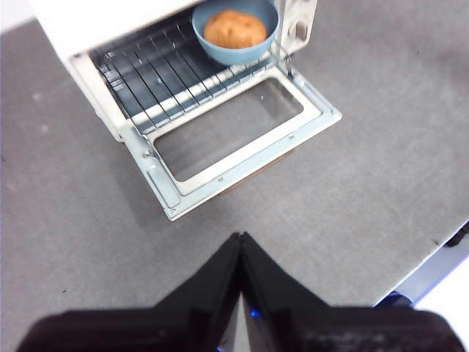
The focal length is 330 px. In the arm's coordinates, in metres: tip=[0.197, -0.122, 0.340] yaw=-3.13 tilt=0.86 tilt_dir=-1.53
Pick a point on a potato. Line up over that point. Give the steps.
Potato: pixel (231, 28)
Going straight down, the gripper lands at: (253, 328)
Gap right in the image ≈ -0.018 m
Gap up in the image ≈ 0.371 m
Image right, in the arm's axes = (cos(yaw), sin(yaw)) = (cos(-3.13), sin(-3.13)) = (-1.000, -0.012)
Image up, in the arm's axes = (-sin(yaw), cos(yaw)) = (0.012, -1.000)
Move = gap right × image right + gap up × image up = -0.018 × (-1.000, -0.012) + 0.371 × (0.012, -1.000) = (0.022, -0.371) m
New position = tip + move = (0.197, -0.122) + (0.022, -0.371) = (0.219, -0.493) m
Length of the move = √(0.022² + (-0.371)²) = 0.372 m
Lined up before moving (within 0.02 m)? 0.372 ≥ 0.02, so no
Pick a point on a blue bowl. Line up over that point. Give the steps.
Blue bowl: pixel (253, 51)
Going straight down, the gripper lands at: (253, 328)
Gap right in the image ≈ 0.011 m
Gap up in the image ≈ 0.345 m
Image right, in the arm's axes = (cos(yaw), sin(yaw)) = (cos(-3.13), sin(-3.13)) = (-1.000, -0.012)
Image up, in the arm's axes = (-sin(yaw), cos(yaw)) = (0.012, -1.000)
Move = gap right × image right + gap up × image up = 0.011 × (-1.000, -0.012) + 0.345 × (0.012, -1.000) = (-0.007, -0.345) m
New position = tip + move = (0.197, -0.122) + (-0.007, -0.345) = (0.190, -0.467) m
Length of the move = √((-0.007)² + (-0.345)²) = 0.345 m
Lined up before moving (within 0.02 m)? 0.345 ≥ 0.02, so no
